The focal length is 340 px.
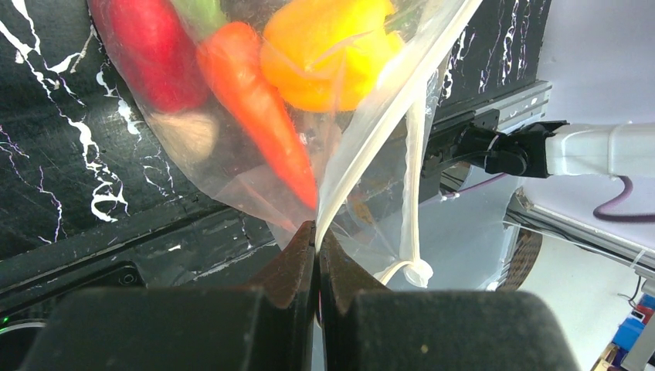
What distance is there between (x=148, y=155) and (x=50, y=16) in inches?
4.45

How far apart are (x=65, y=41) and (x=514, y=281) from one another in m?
1.539

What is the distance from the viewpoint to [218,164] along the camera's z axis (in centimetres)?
29.2

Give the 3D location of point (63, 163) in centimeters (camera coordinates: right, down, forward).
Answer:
(-19.7, -1.9, 25.2)

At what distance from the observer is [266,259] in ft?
1.331

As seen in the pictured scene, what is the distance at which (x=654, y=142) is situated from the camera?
0.345 metres

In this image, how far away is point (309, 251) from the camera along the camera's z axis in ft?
0.354

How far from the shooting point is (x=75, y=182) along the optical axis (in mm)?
261

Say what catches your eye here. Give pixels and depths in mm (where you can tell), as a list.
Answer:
- carrot (259,108): 209 mm
- pale zipper (337,179): 112 mm
- yellow pepper (332,54): 175 mm
- bag (232,182)

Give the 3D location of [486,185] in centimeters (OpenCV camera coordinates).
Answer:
(34.1, -0.6, 68.8)

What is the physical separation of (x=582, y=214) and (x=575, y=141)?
418 mm

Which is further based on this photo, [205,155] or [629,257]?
[629,257]

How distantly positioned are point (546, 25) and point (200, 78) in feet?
2.192

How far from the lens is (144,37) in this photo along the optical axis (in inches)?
7.94

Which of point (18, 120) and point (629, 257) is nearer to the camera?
point (18, 120)

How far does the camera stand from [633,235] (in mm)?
651

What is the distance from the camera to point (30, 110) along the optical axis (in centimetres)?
22.9

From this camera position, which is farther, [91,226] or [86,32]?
[91,226]
